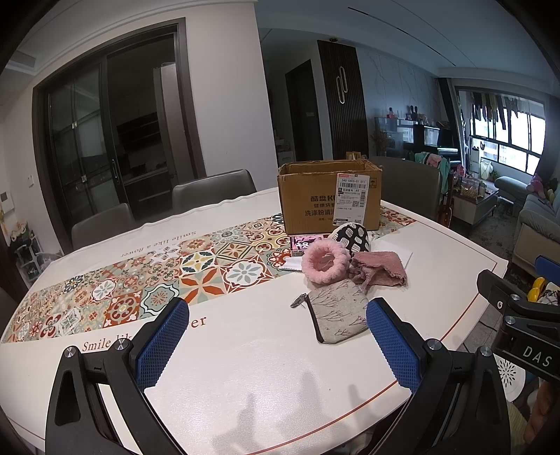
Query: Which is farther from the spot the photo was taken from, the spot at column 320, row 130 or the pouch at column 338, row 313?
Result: The spot at column 320, row 130.
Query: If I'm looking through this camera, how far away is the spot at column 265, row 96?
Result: 145.3 centimetres.
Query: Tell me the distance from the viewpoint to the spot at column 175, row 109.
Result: 135.2 centimetres.
